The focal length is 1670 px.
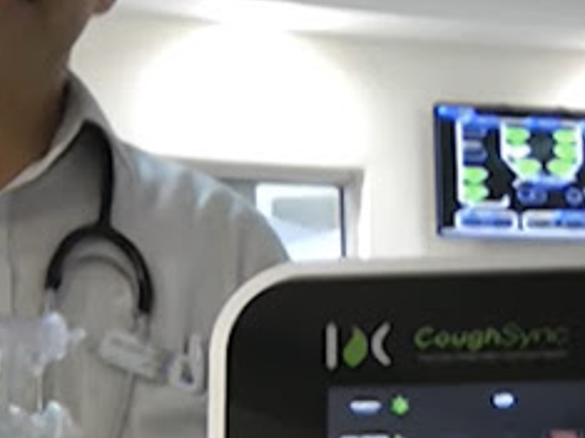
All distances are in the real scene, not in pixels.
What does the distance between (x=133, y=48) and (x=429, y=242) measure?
2992mm

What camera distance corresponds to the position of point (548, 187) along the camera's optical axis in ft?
19.9

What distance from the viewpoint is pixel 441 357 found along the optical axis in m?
0.74

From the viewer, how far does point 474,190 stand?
5.85m

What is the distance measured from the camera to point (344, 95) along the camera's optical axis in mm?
4609

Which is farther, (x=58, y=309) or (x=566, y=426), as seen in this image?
(x=58, y=309)

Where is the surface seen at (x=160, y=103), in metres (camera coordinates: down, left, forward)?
(-0.21, 0.24, 3.06)

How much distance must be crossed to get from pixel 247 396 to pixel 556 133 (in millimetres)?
5392

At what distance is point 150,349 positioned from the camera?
923mm

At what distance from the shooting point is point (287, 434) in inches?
29.3

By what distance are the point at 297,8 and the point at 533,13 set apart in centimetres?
25

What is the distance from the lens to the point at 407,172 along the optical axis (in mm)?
5720

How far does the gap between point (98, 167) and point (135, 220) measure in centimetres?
4

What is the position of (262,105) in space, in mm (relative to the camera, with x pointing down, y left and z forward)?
(-328, 86, 4825)

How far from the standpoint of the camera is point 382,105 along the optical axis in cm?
570

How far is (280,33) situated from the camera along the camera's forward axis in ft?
7.85

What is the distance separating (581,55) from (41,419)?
517 cm

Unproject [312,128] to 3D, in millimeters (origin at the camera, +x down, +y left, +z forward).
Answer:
(-226, -50, 4150)

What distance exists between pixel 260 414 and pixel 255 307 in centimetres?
5
